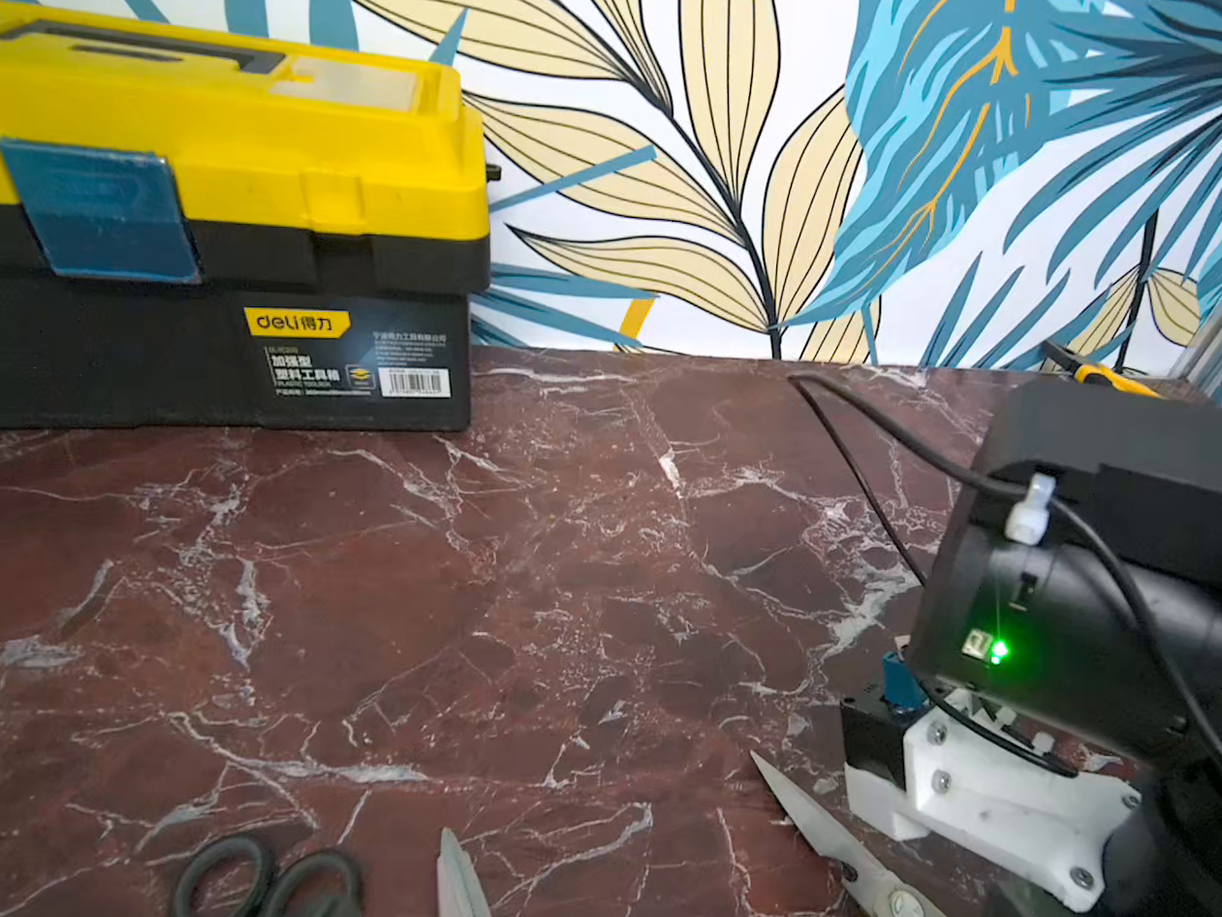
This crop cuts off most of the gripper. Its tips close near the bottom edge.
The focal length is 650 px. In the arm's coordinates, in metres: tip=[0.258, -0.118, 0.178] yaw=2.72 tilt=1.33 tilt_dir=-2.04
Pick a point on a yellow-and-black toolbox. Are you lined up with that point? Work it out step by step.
Yellow-and-black toolbox: pixel (113, 218)
Where the gripper would land if lowered vertically: below the image
Error right in the image ≈ -0.267 m
Error up in the image ≈ 0.297 m
Image right, in the arm's axes = (cos(yaw), sin(yaw)) = (cos(2.72), sin(2.72)) = (-0.912, 0.409)
Image up, in the arm's axes = (-sin(yaw), cos(yaw)) = (-0.409, -0.912)
Move = error right × image right + error up × image up = -0.267 × (-0.912, 0.409) + 0.297 × (-0.409, -0.912) = (0.122, -0.380) m
New position = tip + move = (0.258, -0.118) + (0.122, -0.380) = (0.380, -0.498) m
Length of the move = √(0.122² + (-0.380)²) = 0.399 m
Lined up (within 0.02 m)? 0.399 ≥ 0.02, so no
